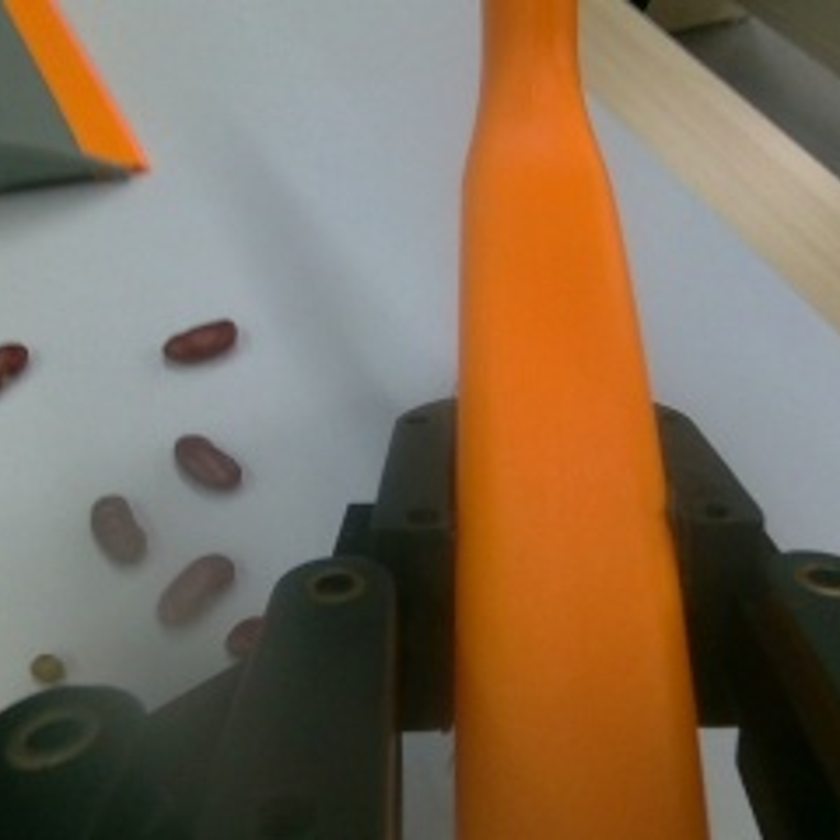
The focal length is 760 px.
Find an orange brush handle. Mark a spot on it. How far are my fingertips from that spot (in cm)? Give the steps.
Where the fingertips would meet: pixel (531, 463), depth ≈ 11.2 cm
Orange brush handle: pixel (579, 747), depth ≈ 6.6 cm
Forward = object depth - fingertip depth = 6.6 - 11.2 = -4.6 cm
Right of the fingertips ≈ 0.1 cm
Down from the fingertips ≈ 2.2 cm
Total distance = √(forward² + right² + down²) = √((-4.6)² + 0.1² + 2.2²) = 5.1 cm
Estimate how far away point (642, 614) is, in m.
0.072
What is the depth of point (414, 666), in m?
0.077
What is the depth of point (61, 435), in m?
0.163
